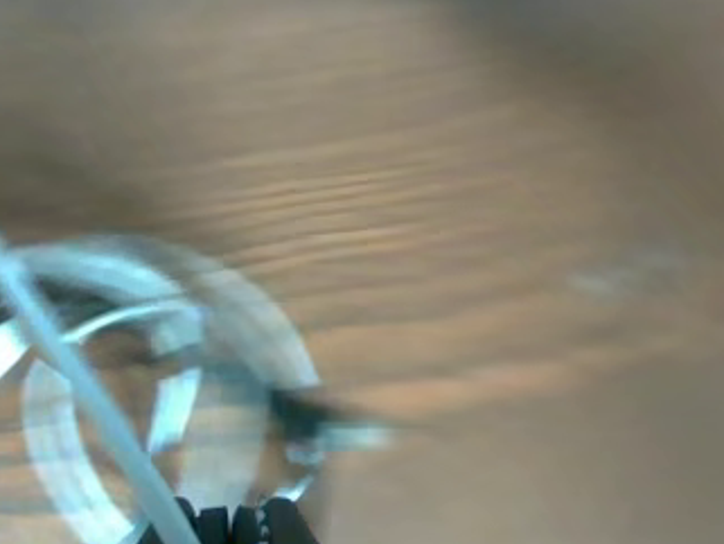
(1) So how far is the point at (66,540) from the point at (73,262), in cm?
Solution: 9.9
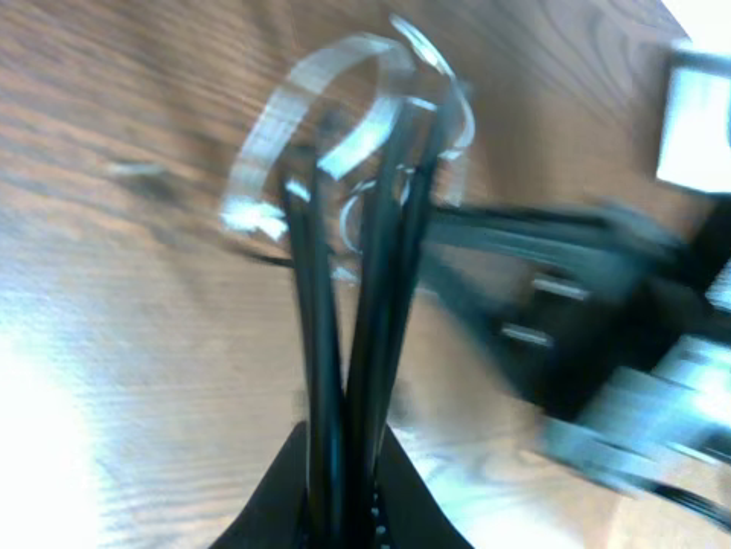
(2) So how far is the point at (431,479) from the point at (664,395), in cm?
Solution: 36.3
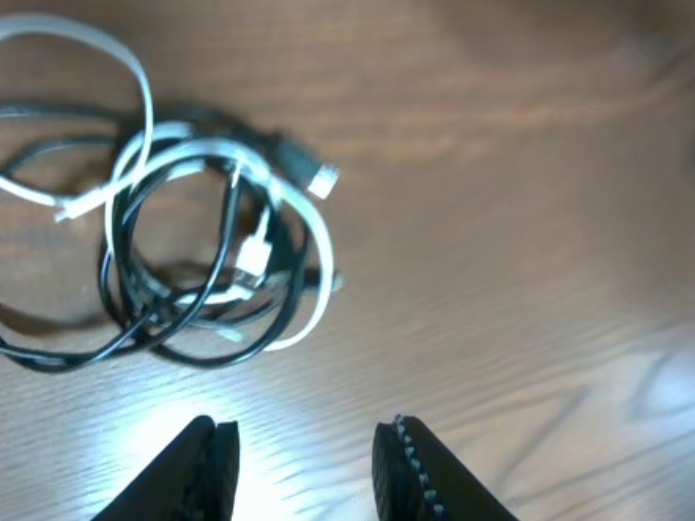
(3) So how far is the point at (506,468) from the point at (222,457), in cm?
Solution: 30.7
